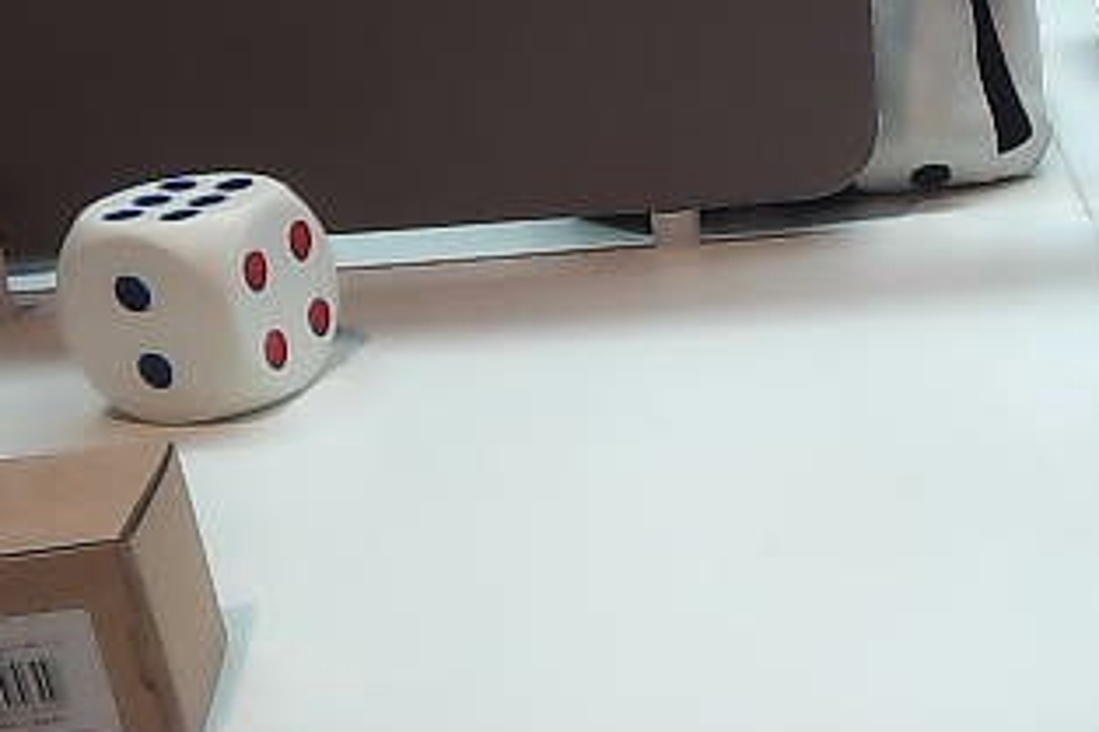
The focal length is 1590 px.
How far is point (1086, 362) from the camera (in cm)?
60.6
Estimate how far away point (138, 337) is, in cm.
62.2
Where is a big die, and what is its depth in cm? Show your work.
Location: (204, 295)
Edges: (56, 317), (338, 281)
Apparent span = √((338 − 56)² + (317 − 281)²) = 284 px
Actual span ≈ 11.1 cm
Distance = focal length × actual span ÷ apparent span = 1590 × 11.1 ÷ 284 = 62.1 cm
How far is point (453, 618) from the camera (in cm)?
47.6
